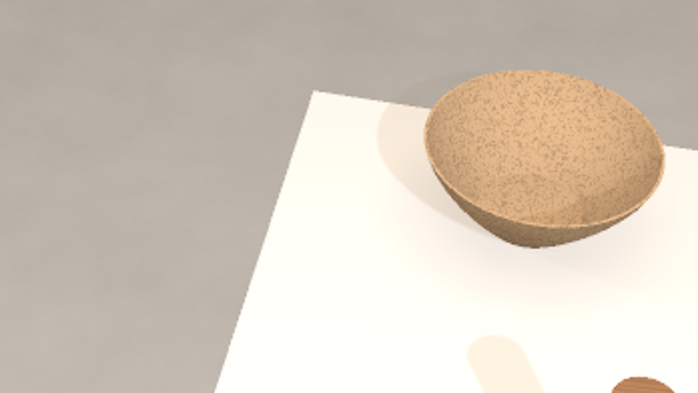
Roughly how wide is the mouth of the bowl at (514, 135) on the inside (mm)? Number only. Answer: 104
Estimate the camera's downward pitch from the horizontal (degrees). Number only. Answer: 43
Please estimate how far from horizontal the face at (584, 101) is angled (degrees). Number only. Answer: 62
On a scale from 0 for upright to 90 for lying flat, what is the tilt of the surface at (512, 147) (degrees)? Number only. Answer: 40
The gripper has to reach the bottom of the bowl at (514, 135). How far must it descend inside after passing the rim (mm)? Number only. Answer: 40
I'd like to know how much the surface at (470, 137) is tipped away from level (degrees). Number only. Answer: 53
